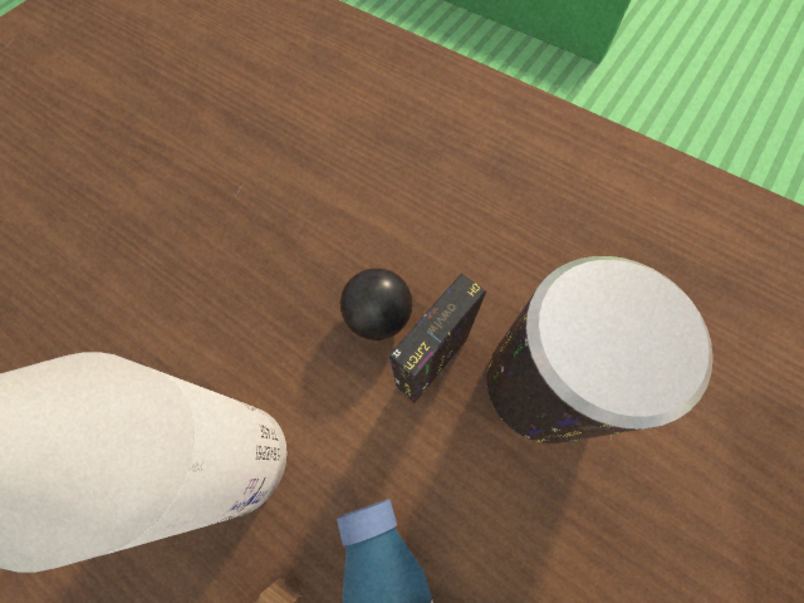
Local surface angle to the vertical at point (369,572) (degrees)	69
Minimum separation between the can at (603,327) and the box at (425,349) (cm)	1.9
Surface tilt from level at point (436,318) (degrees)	0
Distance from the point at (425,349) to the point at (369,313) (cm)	6.3
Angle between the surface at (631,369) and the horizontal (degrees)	0
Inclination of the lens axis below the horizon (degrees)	68
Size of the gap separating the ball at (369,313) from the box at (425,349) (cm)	1.8
